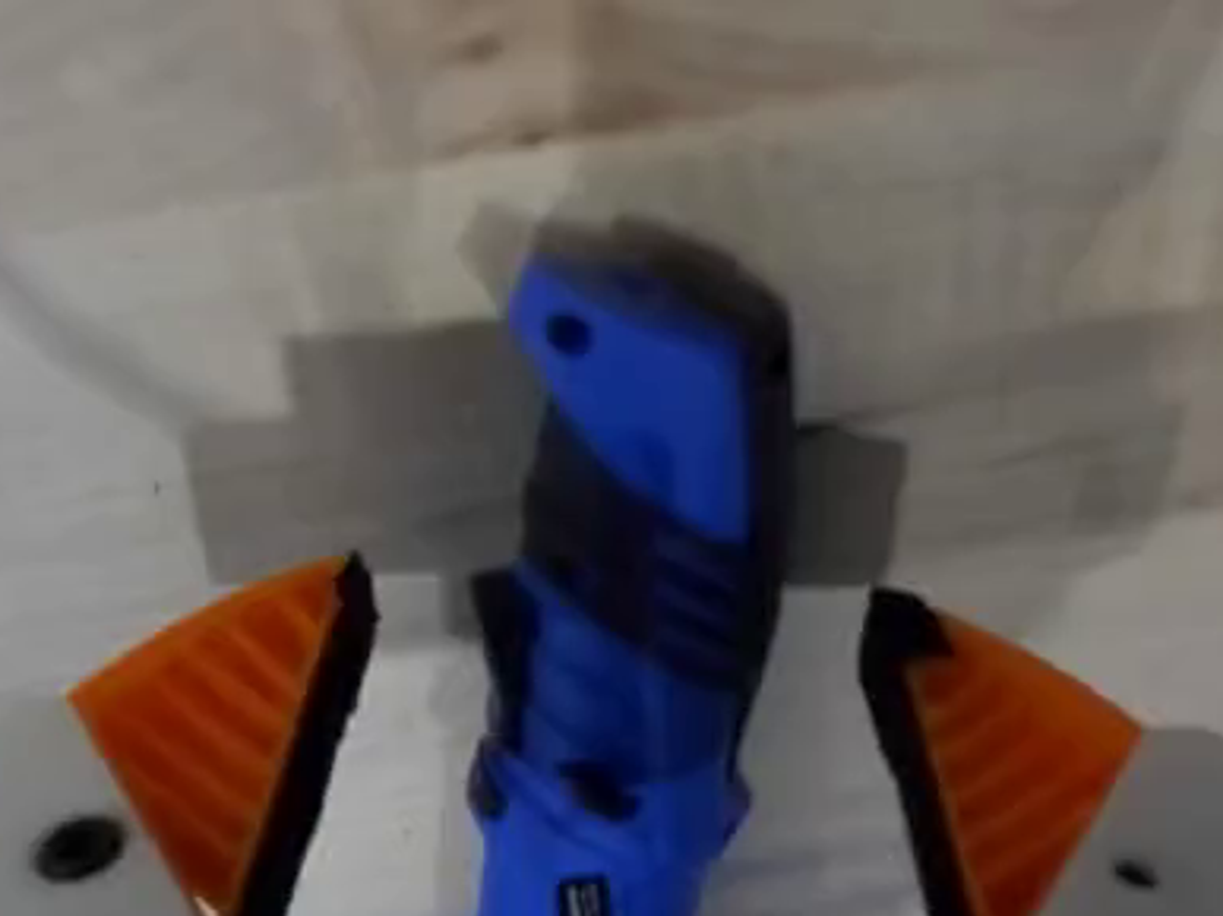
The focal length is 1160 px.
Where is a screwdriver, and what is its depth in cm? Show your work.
Location: (633, 683)
Edges: (481, 636), (760, 673)
Span in the image = sqrt((760 - 481)^2 + (673 - 636)^2) = 281 px
Real span: about 5.0 cm
Depth = focal length * real span / span in the image = 1160 * 5.0 / 281 = 20.6 cm
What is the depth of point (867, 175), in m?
0.189
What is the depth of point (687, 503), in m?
0.179
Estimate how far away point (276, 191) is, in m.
0.184
